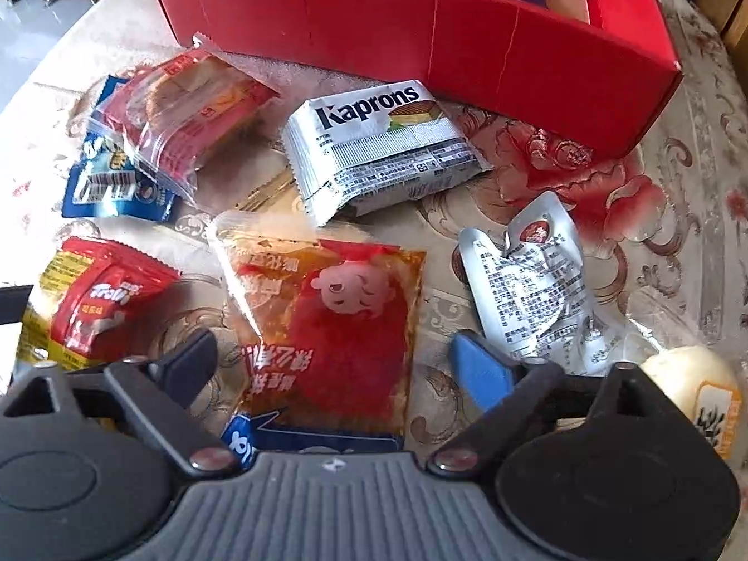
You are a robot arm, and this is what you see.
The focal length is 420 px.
Input: After a horizontal mirror of the image, is the white snack pack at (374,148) found to the right or left of the blue pouch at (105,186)?
Output: Left.
Input: To crop away whatever lies beyond the blue pouch, on the side opposite the white snack pack, which edge of the image would you trim, right or left?
Output: Left.
Input: In which direction, left or right, would the red box at (597,83) travel across the frame if it were brought toward the middle?
Output: Left.
